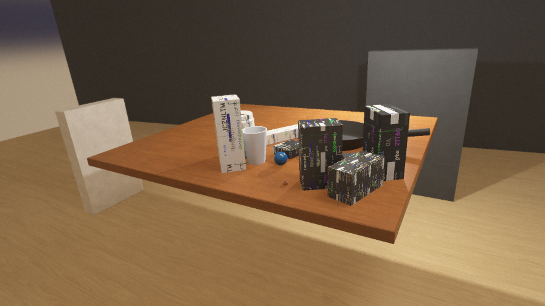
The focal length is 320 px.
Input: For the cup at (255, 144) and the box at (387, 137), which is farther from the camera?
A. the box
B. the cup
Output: B.
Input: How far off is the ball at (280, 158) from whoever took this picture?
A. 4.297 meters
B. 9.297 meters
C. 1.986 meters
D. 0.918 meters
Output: D.
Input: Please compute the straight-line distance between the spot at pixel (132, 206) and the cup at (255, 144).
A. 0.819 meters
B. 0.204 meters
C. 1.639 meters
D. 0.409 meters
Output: C.
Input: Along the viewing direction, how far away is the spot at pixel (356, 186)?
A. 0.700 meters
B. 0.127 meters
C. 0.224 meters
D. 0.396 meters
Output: A.
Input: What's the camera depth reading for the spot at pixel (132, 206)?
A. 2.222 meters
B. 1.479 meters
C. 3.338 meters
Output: A.
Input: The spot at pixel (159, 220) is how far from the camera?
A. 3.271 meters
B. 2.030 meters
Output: B.
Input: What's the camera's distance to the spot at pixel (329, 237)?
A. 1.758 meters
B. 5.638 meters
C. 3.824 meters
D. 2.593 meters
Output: A.
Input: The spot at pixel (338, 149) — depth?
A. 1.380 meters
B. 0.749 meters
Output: B.
